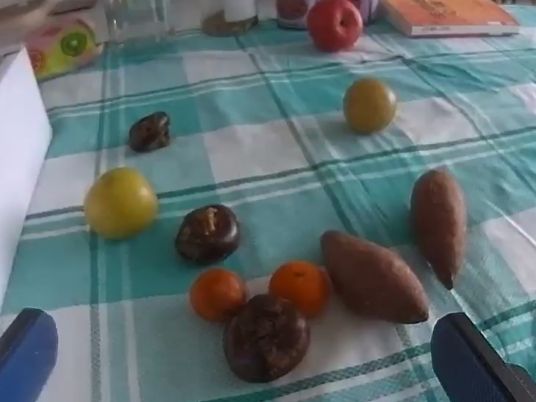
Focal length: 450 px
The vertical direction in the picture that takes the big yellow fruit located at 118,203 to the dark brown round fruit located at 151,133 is up.
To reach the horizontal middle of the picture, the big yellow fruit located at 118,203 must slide right.
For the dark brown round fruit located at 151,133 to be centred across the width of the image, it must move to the right.
